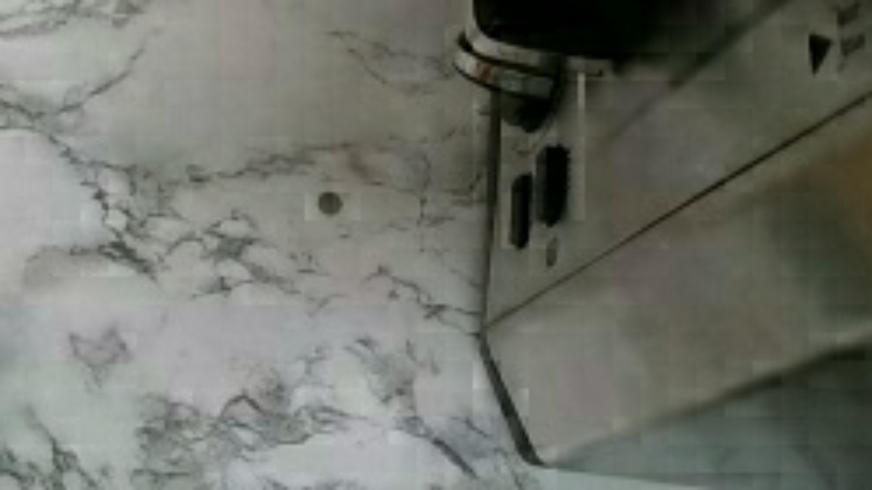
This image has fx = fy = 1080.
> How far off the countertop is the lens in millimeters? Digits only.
247
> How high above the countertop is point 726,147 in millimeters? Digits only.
121
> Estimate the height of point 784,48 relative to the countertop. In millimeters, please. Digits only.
136
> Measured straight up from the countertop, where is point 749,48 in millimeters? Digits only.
129
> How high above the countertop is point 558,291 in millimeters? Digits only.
63
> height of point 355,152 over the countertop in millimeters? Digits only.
0
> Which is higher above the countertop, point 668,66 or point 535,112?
point 668,66
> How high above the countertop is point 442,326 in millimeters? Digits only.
0
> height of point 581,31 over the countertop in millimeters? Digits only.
93
